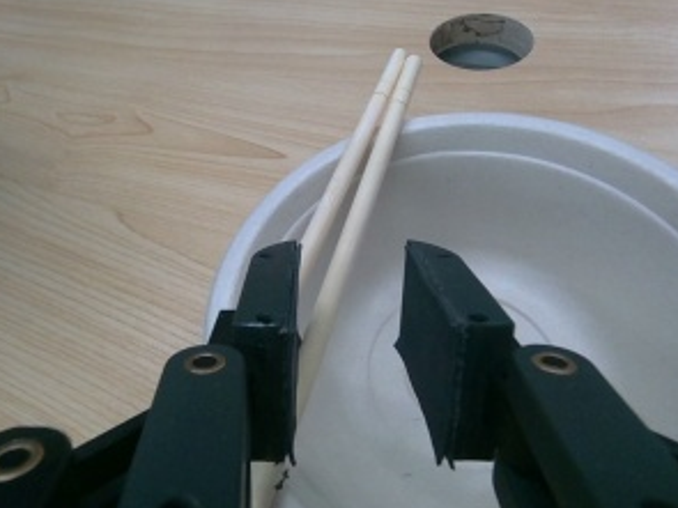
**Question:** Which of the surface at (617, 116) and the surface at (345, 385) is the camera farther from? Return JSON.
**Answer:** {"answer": "surface at (617, 116)"}

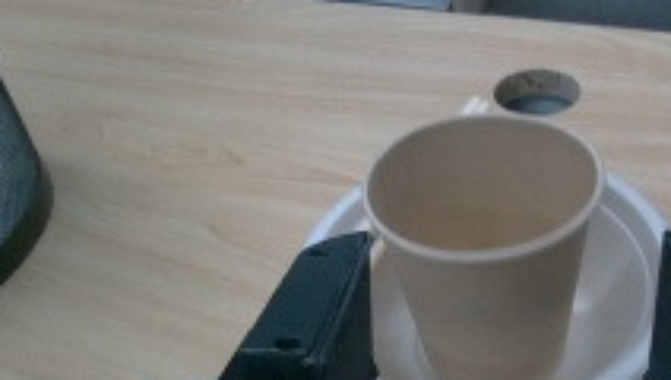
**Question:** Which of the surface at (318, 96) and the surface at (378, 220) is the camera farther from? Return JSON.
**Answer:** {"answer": "surface at (318, 96)"}

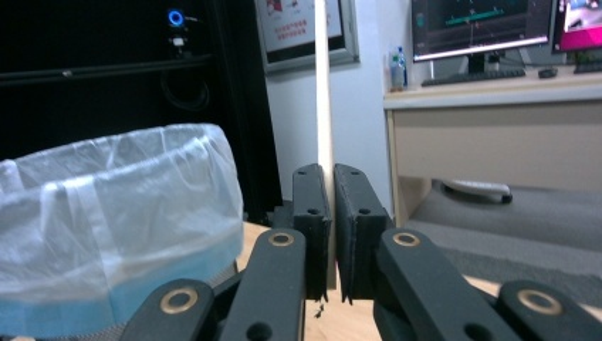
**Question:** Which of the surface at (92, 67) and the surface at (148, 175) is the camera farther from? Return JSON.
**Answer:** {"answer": "surface at (92, 67)"}

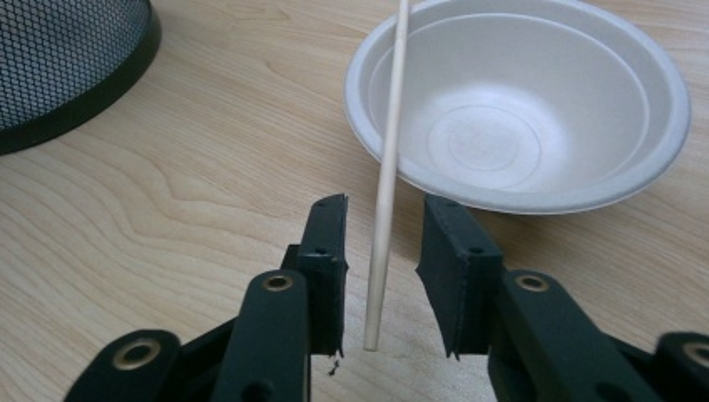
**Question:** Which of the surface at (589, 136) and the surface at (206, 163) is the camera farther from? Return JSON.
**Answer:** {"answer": "surface at (206, 163)"}

